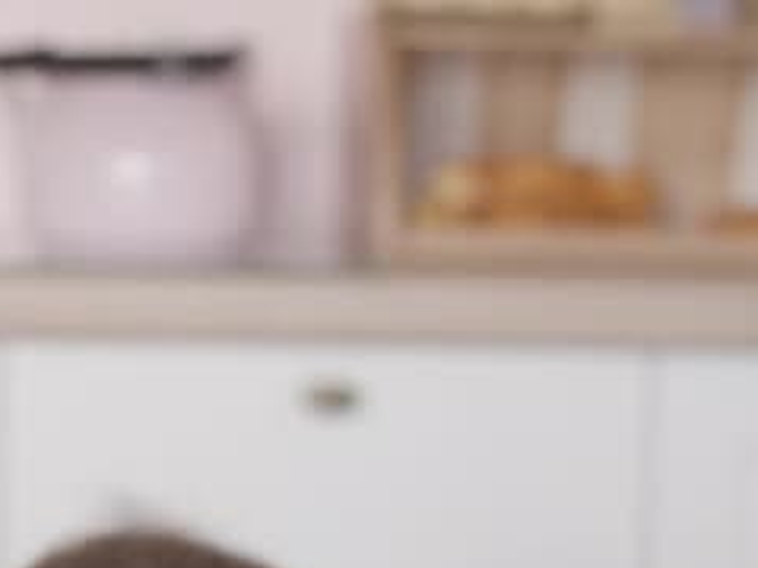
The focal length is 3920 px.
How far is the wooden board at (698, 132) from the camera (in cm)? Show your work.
Edge pixels: (694, 58), (684, 229)
Real size ≈ 17.1 cm
Size in the image = √((694 - 684)² + (229 - 58)²) = 171 px
Depth = focal length · real size / size in the image = 3920 · 17.1 / 171 = 392.0 cm
